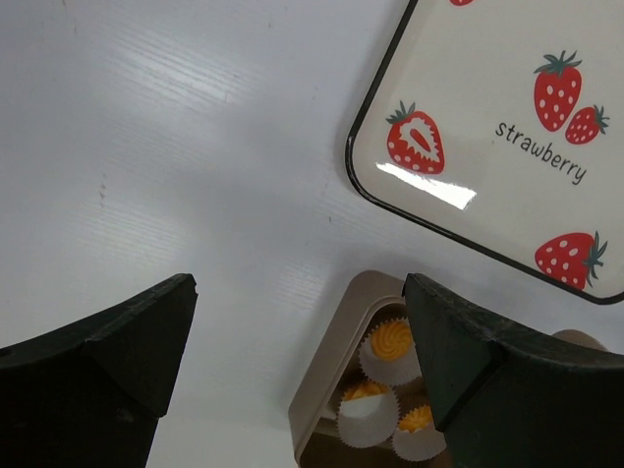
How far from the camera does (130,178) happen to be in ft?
0.966

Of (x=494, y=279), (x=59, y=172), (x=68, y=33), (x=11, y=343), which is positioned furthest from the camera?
(x=494, y=279)

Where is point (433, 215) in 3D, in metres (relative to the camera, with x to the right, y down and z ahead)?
(0.109, -0.016, 0.344)

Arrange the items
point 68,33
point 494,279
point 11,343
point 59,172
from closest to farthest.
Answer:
point 68,33 → point 59,172 → point 11,343 → point 494,279

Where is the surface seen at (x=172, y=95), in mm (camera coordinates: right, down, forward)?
(-103, -102, 283)

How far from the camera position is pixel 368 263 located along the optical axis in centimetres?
35.0

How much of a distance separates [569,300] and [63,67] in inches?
19.76

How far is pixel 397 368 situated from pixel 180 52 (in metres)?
0.327

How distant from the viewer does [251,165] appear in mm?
307

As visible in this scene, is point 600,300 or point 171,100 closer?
point 171,100

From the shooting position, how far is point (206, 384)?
14.09 inches

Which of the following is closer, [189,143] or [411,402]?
[189,143]

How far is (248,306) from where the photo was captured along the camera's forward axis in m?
0.342

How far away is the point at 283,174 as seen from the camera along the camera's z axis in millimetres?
314

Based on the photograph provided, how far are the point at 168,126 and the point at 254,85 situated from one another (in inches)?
2.80

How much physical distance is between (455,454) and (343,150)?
0.251 metres

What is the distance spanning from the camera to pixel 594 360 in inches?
2.47

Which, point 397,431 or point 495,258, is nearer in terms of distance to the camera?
point 495,258

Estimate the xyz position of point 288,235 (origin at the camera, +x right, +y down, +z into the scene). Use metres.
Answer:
(-0.020, 0.001, 0.330)

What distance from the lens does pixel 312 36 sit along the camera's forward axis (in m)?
0.287

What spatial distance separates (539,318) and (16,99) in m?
0.502

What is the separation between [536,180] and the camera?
1.154ft
